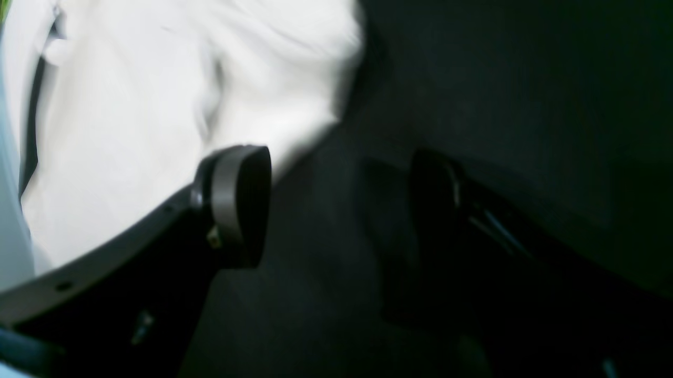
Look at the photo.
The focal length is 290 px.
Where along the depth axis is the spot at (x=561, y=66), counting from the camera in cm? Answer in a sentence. The spot at (x=561, y=66) sits about 11.3 centimeters away.
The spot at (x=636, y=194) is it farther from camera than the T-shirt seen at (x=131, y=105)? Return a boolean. false
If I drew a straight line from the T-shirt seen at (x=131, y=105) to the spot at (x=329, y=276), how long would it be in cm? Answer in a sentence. That's roughly 28.6 centimeters.
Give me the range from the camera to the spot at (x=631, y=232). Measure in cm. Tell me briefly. Estimated at 10.5 centimeters.
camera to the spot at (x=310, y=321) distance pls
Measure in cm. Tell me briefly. Roughly 19.4 centimeters from the viewpoint.
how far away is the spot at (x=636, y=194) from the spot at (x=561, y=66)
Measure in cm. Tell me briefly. Close to 5.5 centimeters.
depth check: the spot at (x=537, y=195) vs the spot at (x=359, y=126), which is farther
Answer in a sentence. I'd go with the spot at (x=359, y=126).
